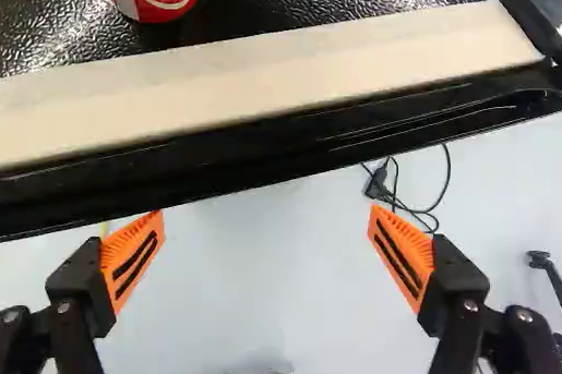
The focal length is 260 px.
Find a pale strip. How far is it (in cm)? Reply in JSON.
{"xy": [59, 111], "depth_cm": 14.7}
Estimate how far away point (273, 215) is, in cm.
93.3
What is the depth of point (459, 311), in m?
0.101
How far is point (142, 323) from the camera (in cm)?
84.0
